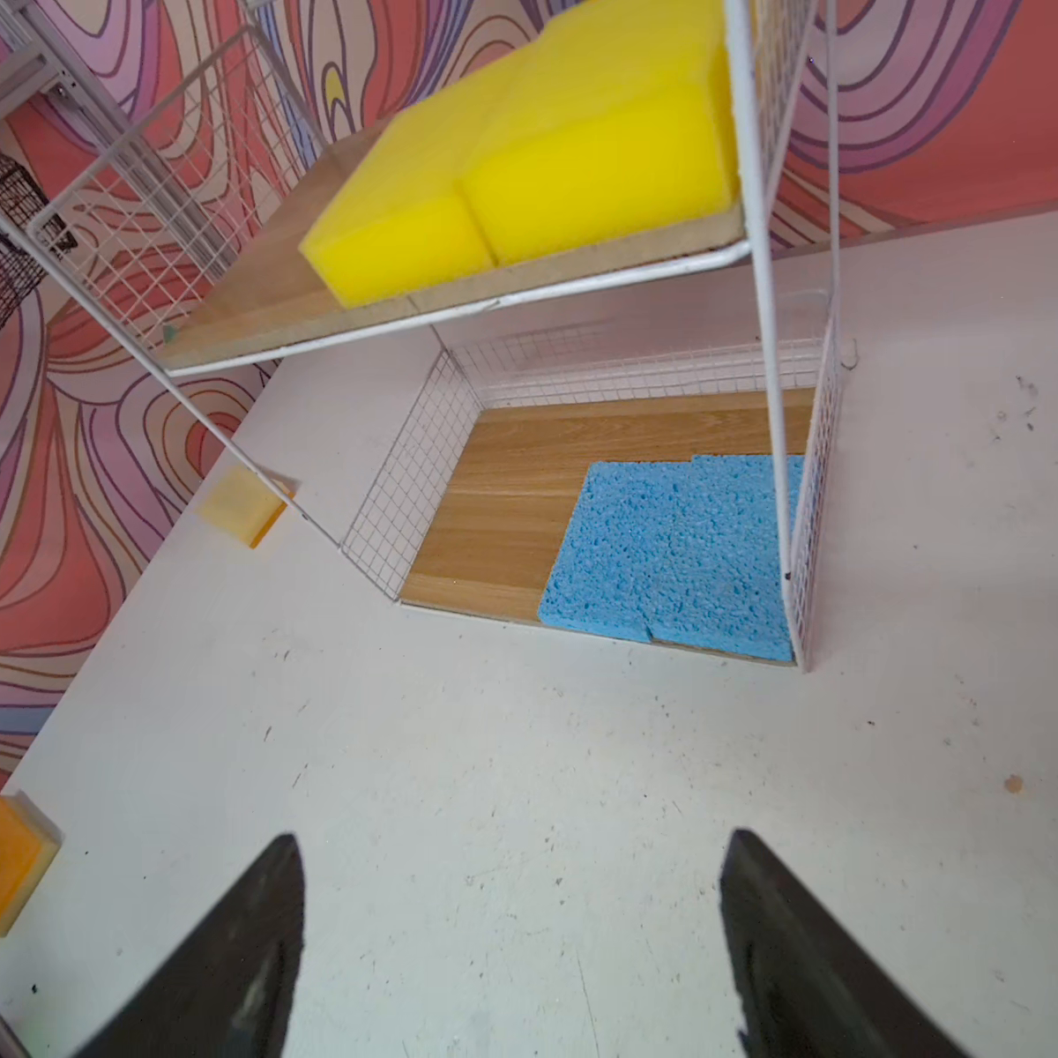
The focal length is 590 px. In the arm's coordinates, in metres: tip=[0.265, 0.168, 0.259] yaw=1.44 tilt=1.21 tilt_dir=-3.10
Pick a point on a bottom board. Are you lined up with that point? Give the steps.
Bottom board: pixel (504, 512)
Spot straight below the gripper: (732, 991)
Gap right in the picture: about -0.100 m
Gap up in the picture: about 0.291 m
Picture right, in the arm's axes = (cos(yaw), sin(yaw)) = (cos(1.44), sin(1.44)) = (0.130, 0.991)
Picture up, in the arm's axes = (-sin(yaw), cos(yaw)) = (-0.991, 0.130)
Move = gap right * picture right + gap up * picture up = -0.100 * (0.130, 0.991) + 0.291 * (-0.991, 0.130) = (-0.301, -0.061) m
New position = tip + move = (0.265, 0.168) + (-0.301, -0.061) = (-0.036, 0.107) m
Length of the move = sqrt((-0.301)^2 + (-0.061)^2) = 0.307 m
Lined up (within 0.02 m)? 0.307 >= 0.02, so no
